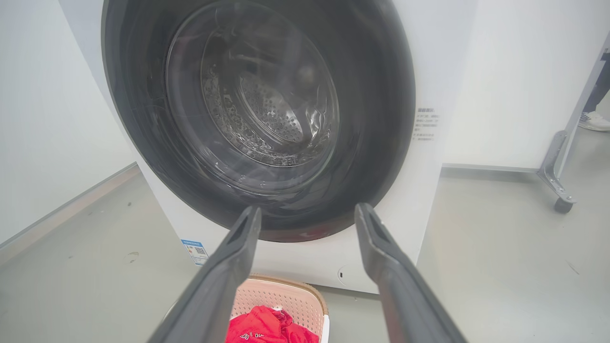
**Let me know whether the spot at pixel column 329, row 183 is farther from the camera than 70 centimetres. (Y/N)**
N

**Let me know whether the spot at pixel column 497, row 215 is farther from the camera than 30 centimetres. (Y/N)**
Y

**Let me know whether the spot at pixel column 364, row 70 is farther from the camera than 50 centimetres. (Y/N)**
N

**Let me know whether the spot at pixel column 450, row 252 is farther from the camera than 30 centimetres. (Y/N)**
Y

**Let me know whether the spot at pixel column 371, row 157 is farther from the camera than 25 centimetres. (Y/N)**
Y

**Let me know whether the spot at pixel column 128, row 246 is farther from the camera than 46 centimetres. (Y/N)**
Y

